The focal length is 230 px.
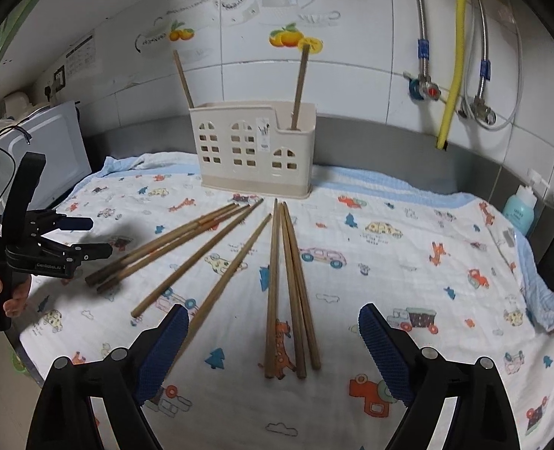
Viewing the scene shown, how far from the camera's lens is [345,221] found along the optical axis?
1.016 feet

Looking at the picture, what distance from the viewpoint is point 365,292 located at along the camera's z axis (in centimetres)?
21.3

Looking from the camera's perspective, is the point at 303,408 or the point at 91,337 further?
the point at 91,337

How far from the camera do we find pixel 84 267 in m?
0.231

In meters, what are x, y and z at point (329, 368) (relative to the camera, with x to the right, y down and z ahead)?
(0.042, 0.110, 0.152)

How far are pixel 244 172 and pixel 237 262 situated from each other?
16.8 cm

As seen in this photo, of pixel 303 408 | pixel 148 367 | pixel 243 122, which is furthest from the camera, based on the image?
pixel 243 122

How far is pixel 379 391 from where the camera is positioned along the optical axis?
5.13 inches

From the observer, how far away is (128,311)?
0.616 feet

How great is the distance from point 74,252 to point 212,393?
18.8 cm

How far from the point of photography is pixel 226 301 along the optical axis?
0.204m

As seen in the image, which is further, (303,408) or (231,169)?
(231,169)

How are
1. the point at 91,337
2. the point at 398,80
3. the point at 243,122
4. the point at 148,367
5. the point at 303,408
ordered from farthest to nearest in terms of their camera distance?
1. the point at 398,80
2. the point at 243,122
3. the point at 91,337
4. the point at 303,408
5. the point at 148,367

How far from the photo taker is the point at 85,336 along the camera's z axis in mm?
155

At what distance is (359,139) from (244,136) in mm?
221

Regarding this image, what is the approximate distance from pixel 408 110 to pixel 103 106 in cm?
76.7

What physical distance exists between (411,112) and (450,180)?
16.5 cm

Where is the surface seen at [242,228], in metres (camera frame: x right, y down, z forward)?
(-0.044, 0.004, 0.295)

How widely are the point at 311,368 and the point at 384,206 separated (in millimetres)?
281

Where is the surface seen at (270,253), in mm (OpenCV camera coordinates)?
(-7, 31, 250)

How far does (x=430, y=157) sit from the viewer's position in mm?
378

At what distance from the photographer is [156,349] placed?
0.224 ft
